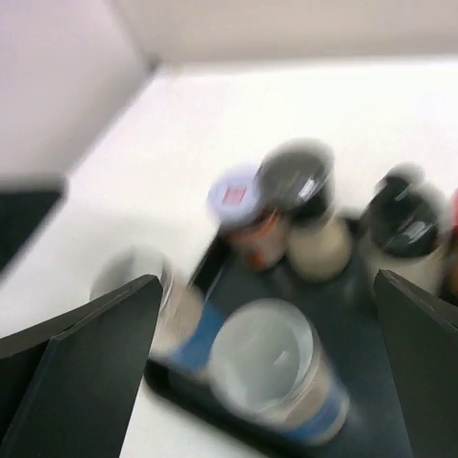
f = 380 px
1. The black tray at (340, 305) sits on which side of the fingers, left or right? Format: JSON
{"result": "right"}
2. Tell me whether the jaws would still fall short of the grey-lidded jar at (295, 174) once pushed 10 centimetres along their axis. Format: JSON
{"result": true}
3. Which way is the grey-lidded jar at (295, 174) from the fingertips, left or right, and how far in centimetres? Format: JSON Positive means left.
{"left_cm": -1.9}
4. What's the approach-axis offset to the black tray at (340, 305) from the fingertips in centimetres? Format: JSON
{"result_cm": 9.9}
